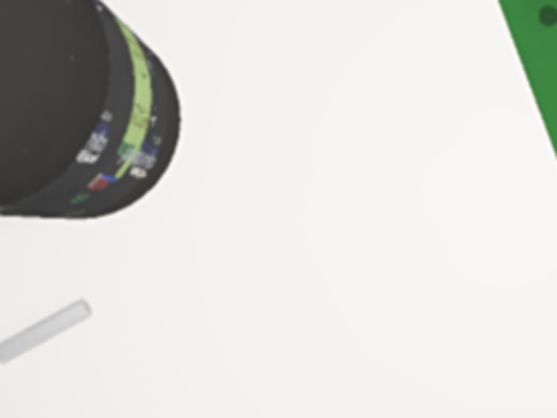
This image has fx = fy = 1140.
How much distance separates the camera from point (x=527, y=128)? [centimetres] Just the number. 50.2
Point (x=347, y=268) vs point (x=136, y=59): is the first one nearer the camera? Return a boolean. False
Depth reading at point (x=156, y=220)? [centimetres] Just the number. 51.1
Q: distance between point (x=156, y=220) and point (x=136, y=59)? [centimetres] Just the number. 11.7
